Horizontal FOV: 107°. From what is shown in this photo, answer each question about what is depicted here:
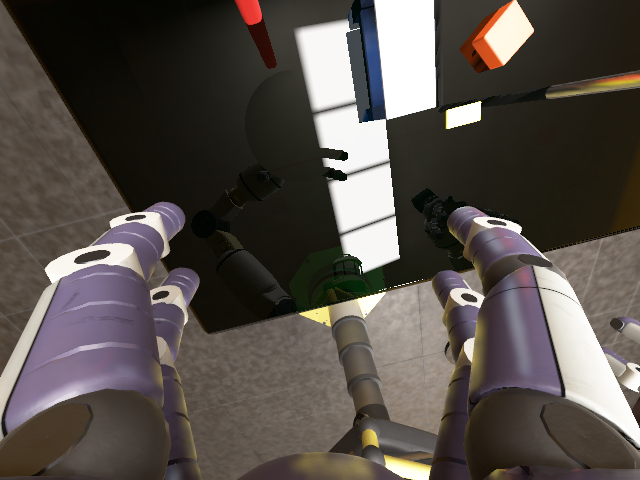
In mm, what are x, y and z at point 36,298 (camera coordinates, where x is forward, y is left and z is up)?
(1335, 1594, -329)

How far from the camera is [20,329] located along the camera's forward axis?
4.627ft

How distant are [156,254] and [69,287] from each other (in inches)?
2.07

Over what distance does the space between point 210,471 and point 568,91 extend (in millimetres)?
3375

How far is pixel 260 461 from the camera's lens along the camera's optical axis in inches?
88.45

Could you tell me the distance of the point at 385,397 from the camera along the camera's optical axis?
2000mm

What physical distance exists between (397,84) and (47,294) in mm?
375

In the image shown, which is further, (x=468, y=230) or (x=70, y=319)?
(x=468, y=230)

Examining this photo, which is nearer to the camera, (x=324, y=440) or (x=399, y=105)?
(x=399, y=105)

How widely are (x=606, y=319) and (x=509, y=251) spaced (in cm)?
279.5

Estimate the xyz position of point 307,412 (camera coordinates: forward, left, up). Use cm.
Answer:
(199.3, 10.5, -144.8)

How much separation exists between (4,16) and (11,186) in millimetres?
667

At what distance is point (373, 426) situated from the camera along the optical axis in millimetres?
586

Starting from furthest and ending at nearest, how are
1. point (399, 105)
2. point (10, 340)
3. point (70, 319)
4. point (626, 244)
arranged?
point (626, 244), point (10, 340), point (399, 105), point (70, 319)

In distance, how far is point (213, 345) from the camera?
1594 millimetres

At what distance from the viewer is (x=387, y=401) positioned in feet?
6.648

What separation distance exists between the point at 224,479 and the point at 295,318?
213.1 cm

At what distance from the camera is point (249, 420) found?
1969 mm

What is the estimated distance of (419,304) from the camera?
1602 millimetres

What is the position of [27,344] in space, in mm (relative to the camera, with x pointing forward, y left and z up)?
(61, 75, -27)

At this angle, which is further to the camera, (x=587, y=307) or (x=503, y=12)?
(x=587, y=307)

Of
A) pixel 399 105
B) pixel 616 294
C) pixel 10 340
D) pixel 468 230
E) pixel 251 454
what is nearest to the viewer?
pixel 468 230

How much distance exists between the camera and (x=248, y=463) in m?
2.243
